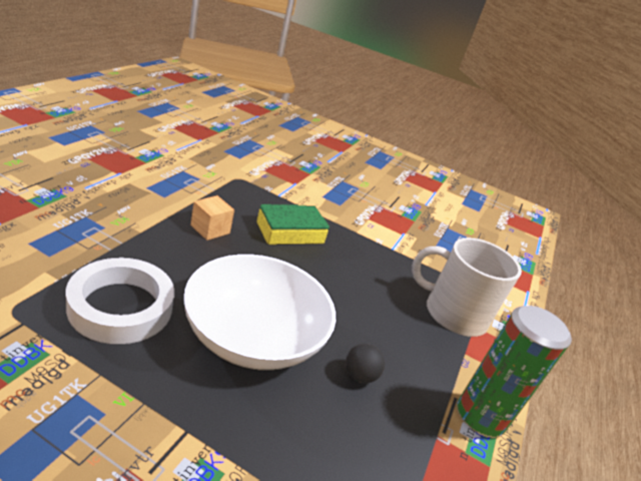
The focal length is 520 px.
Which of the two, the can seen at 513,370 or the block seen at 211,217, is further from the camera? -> It's the block.
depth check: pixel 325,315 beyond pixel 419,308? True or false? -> false
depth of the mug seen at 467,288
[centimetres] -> 61.5 centimeters or so.
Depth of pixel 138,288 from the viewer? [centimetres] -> It's 56.6 centimeters away.
